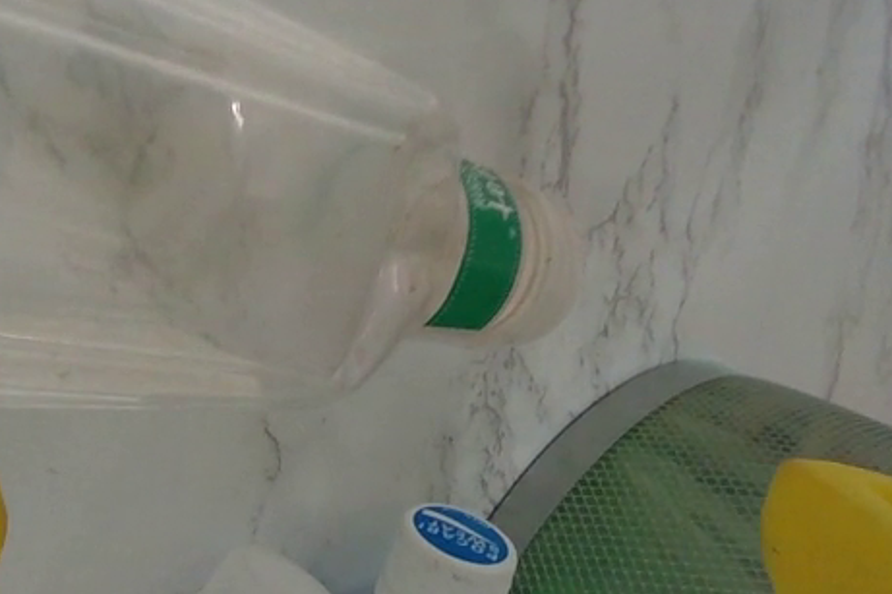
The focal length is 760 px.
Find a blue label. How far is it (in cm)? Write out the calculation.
Position in the image: (453, 529)
Endpoints: (415, 514), (507, 556)
Size in the image = sqrt((507 - 415)^2 + (556 - 514)^2) = 101 px
Actual size: about 2.4 cm
Distance = focal length * actual size / size in the image = 760 * 2.4 / 101 = 18.1 cm
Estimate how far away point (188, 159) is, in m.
0.149
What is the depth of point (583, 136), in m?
0.216
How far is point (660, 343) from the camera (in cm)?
27.8
